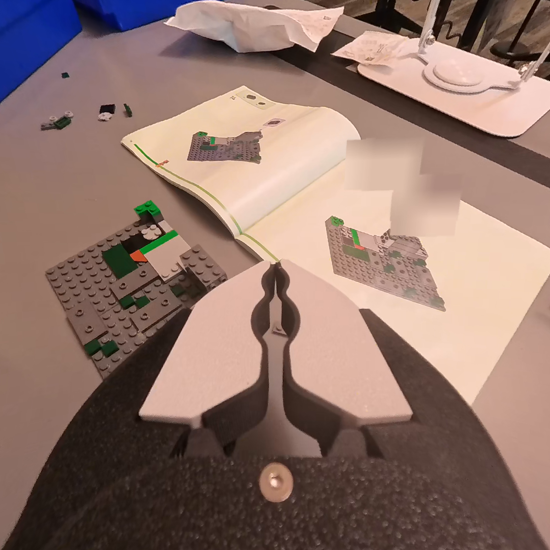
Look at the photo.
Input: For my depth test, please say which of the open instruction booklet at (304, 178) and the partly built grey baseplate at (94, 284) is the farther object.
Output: the open instruction booklet
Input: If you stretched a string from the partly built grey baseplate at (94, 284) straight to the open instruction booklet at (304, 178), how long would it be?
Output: 19.8 cm
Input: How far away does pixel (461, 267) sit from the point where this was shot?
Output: 22.4 cm
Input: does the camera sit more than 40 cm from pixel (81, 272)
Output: no
